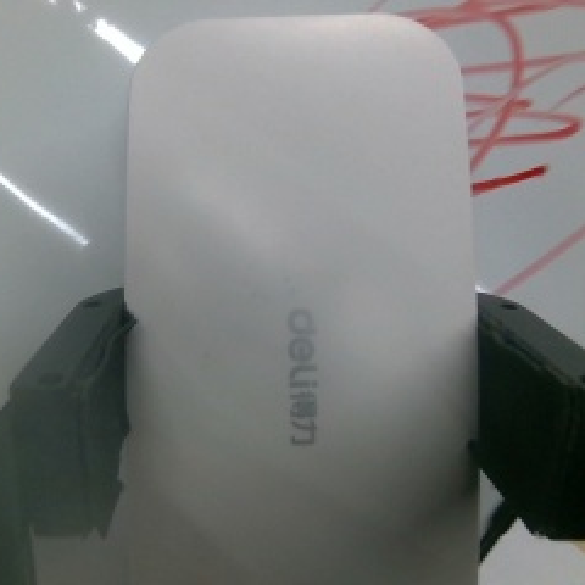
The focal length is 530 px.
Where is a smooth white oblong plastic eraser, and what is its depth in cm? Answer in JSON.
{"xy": [301, 281], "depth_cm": 8.7}
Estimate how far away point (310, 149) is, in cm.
8.8
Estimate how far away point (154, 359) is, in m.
0.089
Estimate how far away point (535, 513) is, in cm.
7.4
